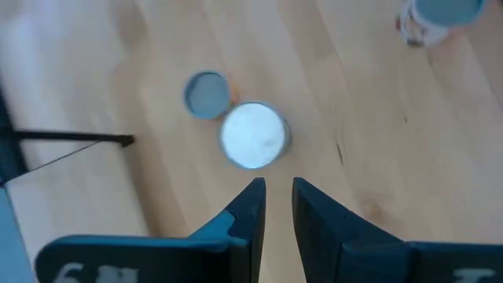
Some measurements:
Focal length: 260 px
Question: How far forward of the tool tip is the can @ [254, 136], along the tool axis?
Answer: about 14.2 cm

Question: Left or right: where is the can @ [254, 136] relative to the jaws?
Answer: left

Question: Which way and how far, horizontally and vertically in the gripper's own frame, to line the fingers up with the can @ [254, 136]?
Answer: left by 1.0 cm, down by 2.3 cm

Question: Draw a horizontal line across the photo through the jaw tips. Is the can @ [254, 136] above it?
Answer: yes

